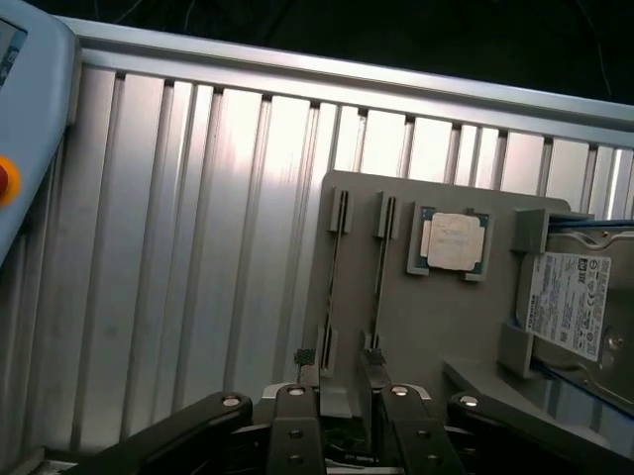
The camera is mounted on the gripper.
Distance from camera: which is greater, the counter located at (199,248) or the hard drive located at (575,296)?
That's the counter.

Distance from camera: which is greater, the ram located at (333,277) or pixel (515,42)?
That's pixel (515,42).

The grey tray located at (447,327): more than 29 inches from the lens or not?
no

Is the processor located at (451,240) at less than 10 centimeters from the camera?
no

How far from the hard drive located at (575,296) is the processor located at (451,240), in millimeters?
About 90 millimeters, straight-line.

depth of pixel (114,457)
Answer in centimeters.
That's 7.5 centimeters.

